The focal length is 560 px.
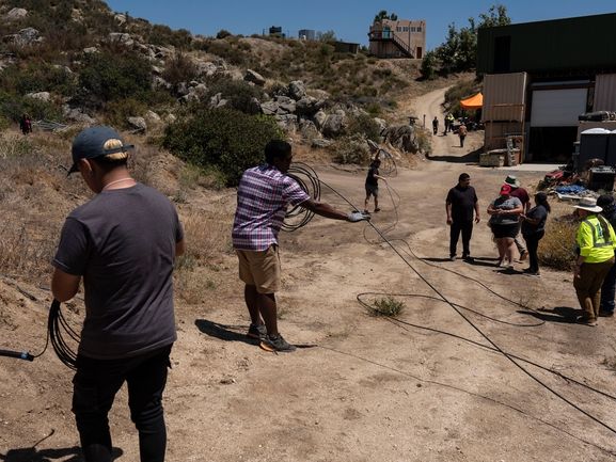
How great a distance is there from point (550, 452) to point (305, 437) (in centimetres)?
174

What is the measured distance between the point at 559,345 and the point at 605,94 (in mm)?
25718

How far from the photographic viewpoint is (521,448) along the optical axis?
401cm

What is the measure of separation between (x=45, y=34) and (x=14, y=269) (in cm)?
4164

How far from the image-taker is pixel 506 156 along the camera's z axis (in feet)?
90.4

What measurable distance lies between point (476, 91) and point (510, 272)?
38.5m

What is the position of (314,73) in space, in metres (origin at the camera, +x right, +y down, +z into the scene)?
(0.59, -14.49, 51.56)

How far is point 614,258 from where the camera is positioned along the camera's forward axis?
7152mm

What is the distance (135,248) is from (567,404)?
4090mm

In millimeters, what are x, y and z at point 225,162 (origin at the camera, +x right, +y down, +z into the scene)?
(-2488, -2069, 17013)

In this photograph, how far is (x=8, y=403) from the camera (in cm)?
364

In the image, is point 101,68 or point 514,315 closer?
point 514,315

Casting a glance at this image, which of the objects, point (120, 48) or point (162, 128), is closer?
point (162, 128)

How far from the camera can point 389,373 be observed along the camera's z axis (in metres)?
5.20

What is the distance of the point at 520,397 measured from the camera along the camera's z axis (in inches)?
194

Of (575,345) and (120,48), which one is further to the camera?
(120,48)

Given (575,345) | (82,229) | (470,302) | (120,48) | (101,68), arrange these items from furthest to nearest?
1. (120,48)
2. (101,68)
3. (470,302)
4. (575,345)
5. (82,229)

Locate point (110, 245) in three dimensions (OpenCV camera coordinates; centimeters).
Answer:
(-86, 6, 244)

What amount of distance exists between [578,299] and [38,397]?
679 cm

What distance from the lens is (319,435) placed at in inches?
157

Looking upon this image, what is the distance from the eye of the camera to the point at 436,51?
5764 cm

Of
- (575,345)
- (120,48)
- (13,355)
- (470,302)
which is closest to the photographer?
(13,355)

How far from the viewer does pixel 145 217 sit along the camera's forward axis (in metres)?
2.57
